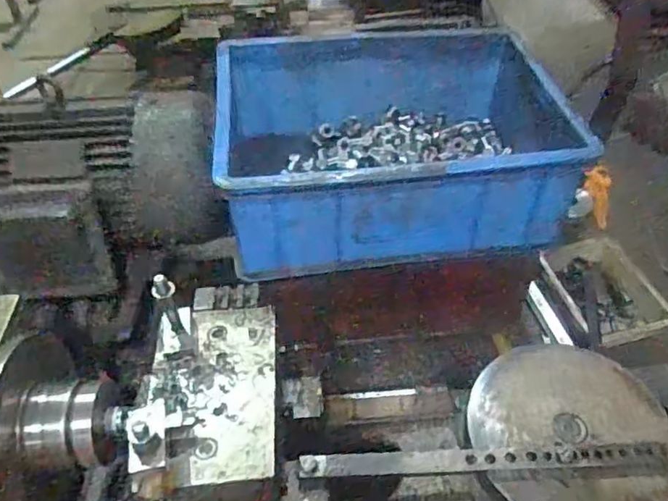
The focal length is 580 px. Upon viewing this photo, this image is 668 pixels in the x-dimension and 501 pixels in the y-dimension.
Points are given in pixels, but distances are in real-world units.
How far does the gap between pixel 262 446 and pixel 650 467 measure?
0.345 metres

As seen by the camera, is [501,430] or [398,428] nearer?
[501,430]

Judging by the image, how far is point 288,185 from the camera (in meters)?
0.614

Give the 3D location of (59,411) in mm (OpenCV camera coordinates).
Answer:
(-211, 124, 450)

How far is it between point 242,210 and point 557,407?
37.5cm

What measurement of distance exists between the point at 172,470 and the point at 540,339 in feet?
1.698

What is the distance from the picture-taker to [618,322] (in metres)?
0.784

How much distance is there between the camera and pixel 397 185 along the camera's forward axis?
2.058 feet

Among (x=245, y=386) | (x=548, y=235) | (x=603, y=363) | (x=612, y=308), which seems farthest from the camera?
(x=612, y=308)

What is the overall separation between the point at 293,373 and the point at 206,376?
94 millimetres

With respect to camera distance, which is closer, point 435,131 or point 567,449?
point 567,449

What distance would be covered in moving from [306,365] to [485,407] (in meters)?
0.183

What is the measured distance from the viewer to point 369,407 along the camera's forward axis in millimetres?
578

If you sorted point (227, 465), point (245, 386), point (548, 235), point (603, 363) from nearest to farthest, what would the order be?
point (227, 465)
point (245, 386)
point (603, 363)
point (548, 235)

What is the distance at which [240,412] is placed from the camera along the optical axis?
0.502m

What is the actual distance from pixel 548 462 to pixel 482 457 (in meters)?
0.058

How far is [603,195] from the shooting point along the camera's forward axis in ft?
3.080

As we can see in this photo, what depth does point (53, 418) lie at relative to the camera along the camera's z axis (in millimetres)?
448

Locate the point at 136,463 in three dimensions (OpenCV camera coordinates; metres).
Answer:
(-0.147, 0.160, 0.433)

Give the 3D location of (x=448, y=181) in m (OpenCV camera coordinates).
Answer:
(0.123, -0.074, 0.611)

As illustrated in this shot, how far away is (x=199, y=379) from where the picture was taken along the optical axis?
1.733 ft

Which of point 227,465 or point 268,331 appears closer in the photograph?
point 227,465

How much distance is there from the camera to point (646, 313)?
2.556ft
